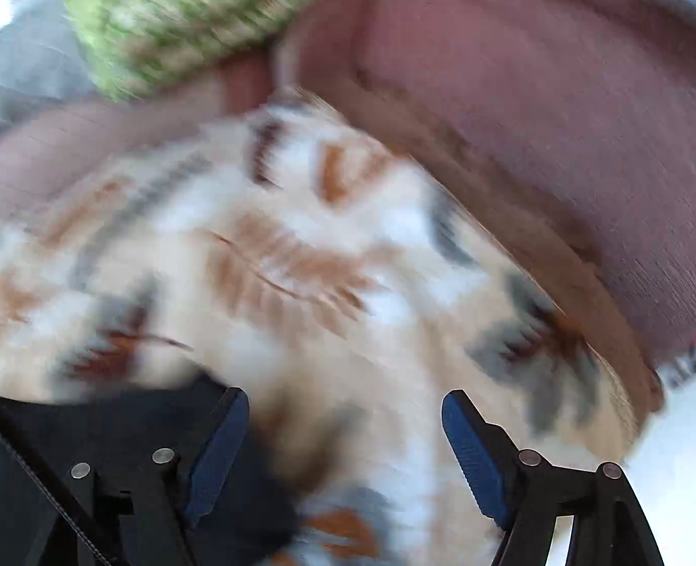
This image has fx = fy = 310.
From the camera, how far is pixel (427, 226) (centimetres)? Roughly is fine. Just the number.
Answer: 29
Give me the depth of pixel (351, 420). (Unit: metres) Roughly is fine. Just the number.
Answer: 0.18
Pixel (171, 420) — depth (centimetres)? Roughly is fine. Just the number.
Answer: 15
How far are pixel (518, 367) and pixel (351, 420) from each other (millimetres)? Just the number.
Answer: 131
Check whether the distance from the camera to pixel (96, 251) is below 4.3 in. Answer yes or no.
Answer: no
